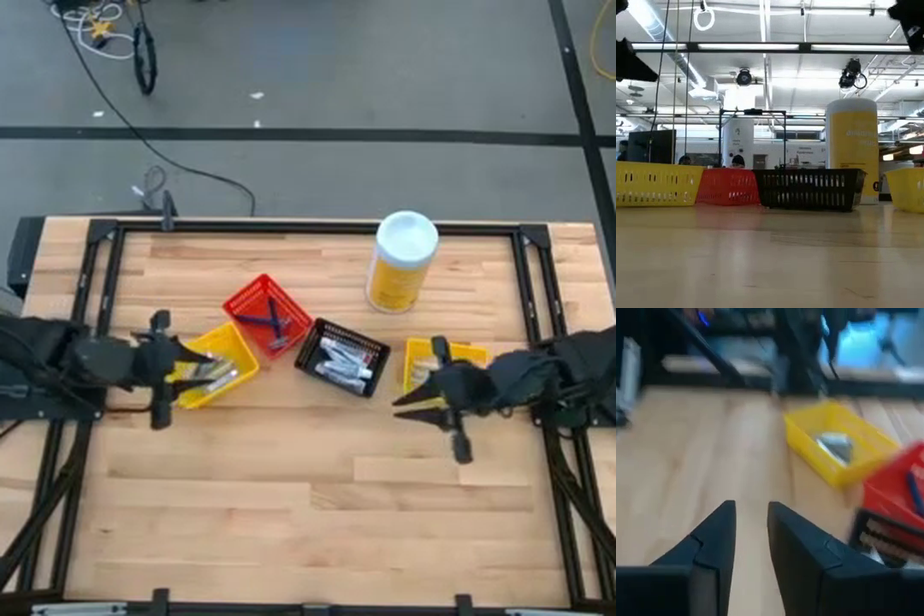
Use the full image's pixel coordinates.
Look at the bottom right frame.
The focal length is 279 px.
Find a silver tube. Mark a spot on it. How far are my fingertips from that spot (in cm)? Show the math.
Where the fingertips would meet: at (758, 511), depth ≈ 10.9 cm
Silver tube: at (834, 444), depth ≈ 46.6 cm
Forward = object depth - fingertip depth = 46.6 - 10.9 = 35.7 cm
Right of the fingertips ≈ 16.3 cm
Down from the fingertips ≈ -5.1 cm
Straight-line distance = √(forward² + right² + down²) = √(35.7² + 16.3² + (-5.1)²) = 39.6 cm
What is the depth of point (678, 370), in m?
0.702
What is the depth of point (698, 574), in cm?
4.2
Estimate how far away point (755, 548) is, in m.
0.342
